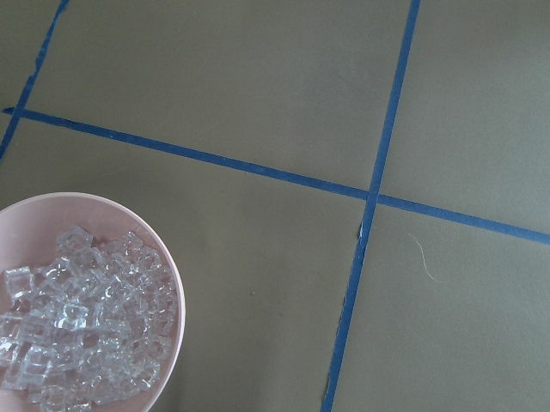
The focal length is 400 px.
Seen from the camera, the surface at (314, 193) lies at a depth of 42 cm.
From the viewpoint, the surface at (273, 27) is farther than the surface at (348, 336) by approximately 7 cm.
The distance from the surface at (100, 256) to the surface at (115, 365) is 10 cm.
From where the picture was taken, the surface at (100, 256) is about 37 cm away.
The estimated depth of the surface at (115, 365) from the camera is 35 cm.
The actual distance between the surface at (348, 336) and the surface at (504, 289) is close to 16 cm.
